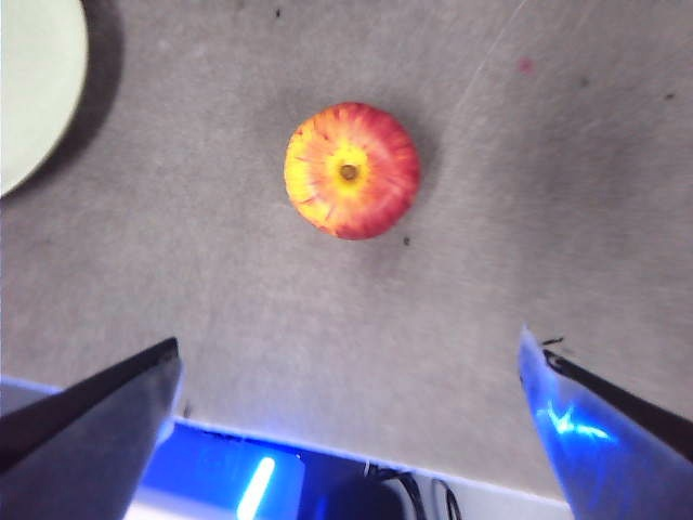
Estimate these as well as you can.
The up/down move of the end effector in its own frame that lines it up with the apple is 3.1cm up.
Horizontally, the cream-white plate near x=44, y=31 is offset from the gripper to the left.
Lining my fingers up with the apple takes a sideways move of 0.1cm to the left.
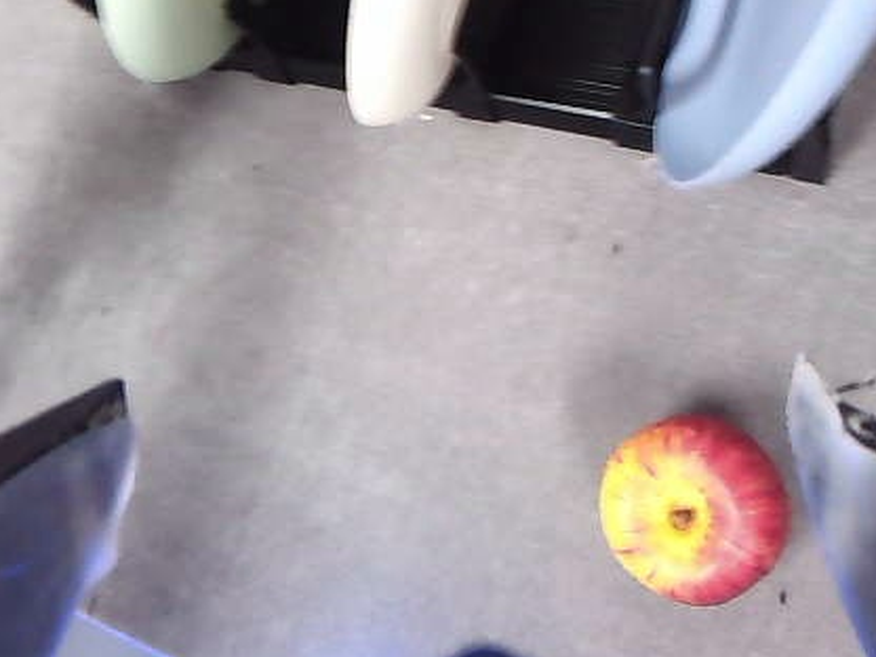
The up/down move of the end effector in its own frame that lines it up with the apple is 14.9cm down.
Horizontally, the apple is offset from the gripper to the right.
